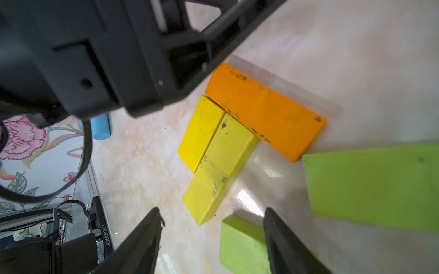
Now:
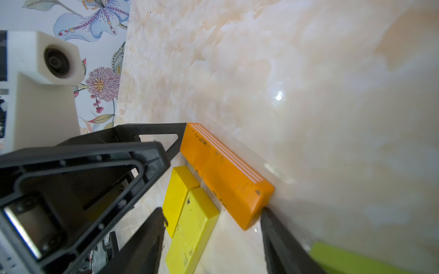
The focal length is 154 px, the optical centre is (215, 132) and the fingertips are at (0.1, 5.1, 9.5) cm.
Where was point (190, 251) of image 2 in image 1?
[224, 177]
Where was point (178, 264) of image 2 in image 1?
[203, 197]
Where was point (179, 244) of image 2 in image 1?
[206, 176]
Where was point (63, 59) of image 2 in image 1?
out of view
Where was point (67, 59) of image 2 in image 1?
out of view
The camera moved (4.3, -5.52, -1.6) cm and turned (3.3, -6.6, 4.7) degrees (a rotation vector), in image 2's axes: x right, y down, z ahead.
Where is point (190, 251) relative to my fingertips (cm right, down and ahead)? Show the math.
In image 1: (224, 177)
Lens distortion: small
Without the rotation = (224, 177) rotated by (-3.3, 6.6, -4.7) degrees = (247, 186)
Parallax in y = 186 − 251 = -65 px
Pixels from centre = 186 − 132 = 54 px
Depth = (focal length × move down − pixels from centre × move ahead) ÷ parallax = (154 × (-5.52) − 54 × (-1.6)) ÷ (-65) = (-850.08 − (-86.4)) ÷ (-65) = -763.68 ÷ (-65) = 11.7 cm
Right of the camera ≈ -1.9 cm
Down from the camera ≈ 8.4 cm
Offset = (right, down, depth) − fingertips = (-1.9, 8.4, 11.7) − (0.1, 5.1, 9.5) = (-2.0, 3.3, 2.2) cm
If I closed now, would that point be between the fingertips? no
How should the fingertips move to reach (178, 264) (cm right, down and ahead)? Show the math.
In image 1: (203, 197)
Lens distortion: small, but non-square pixels can throw off triangulation
Depth by eye ≈ 14.1 cm
Right of the camera ≈ -3.4 cm
Down from the camera ≈ 11.3 cm
Offset = (right, down, depth) − fingertips = (-3.4, 11.3, 14.1) − (0.1, 5.1, 9.5) = (-3.5, 6.2, 4.6) cm
If I closed now, would that point be between the fingertips? no
